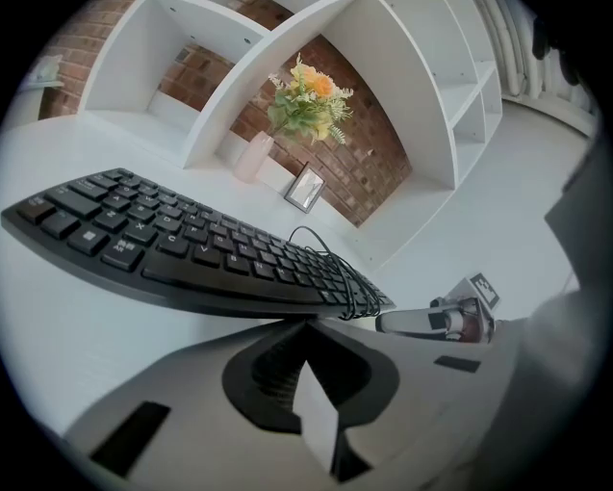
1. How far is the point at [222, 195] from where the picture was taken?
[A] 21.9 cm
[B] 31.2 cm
A
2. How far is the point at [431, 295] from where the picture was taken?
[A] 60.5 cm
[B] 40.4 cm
B
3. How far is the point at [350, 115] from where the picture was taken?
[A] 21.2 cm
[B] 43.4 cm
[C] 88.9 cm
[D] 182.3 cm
B
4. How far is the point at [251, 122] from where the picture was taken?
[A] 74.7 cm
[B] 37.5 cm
B
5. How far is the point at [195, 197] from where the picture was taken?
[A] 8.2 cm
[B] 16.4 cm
B
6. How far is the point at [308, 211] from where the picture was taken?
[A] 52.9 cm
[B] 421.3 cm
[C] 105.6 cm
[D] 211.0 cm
A
